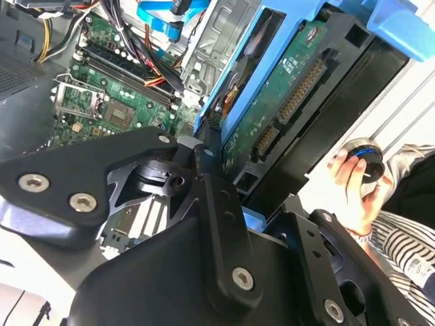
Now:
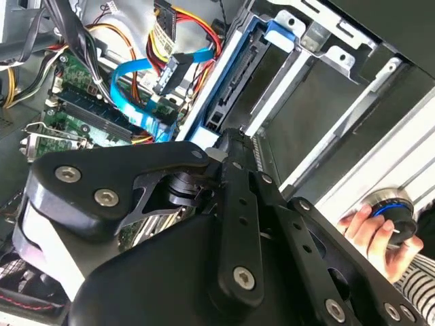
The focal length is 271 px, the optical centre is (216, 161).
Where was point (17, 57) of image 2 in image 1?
[59, 7]
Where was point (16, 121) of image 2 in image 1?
[48, 72]
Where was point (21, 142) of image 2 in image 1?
[51, 90]
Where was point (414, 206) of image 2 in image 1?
[383, 155]
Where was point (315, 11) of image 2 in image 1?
out of view
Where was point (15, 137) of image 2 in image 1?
[47, 85]
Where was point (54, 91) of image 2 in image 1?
[80, 45]
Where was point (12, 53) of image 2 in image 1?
[55, 3]
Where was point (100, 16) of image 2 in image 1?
out of view
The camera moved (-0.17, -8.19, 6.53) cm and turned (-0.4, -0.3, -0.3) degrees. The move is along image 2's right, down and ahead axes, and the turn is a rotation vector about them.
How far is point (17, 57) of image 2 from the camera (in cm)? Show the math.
In image 1: (59, 7)
Lens distortion: small
Corrected for the turn = (59, 7) rotated by (0.4, 0.3, 0.3) degrees = (61, 4)
Disparity in y = 4 − 57 = -53 px
Pixels from centre = 4 − 161 = -157 px
Depth = (focal length × move down − pixels from centre × move ahead) / disparity = (271 × (-8.19) − (-157) × 6.53) / (-53) = (-2219.49 − (-1025.21)) / (-53) = -1194.28 / (-53) = 22.5 cm
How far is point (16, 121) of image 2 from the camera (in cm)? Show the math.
In image 1: (48, 72)
Lens distortion: small
Corrected for the turn = (48, 72) rotated by (0.4, 0.3, 0.3) degrees = (50, 69)
Disparity in y = 69 − 121 = -52 px
Pixels from centre = 69 − 161 = -92 px
Depth = (focal length × move down − pixels from centre × move ahead) / disparity = (271 × (-8.19) − (-92) × 6.53) / (-52) = (-2219.49 − (-600.76)) / (-52) = -1618.73 / (-52) = 31.1 cm
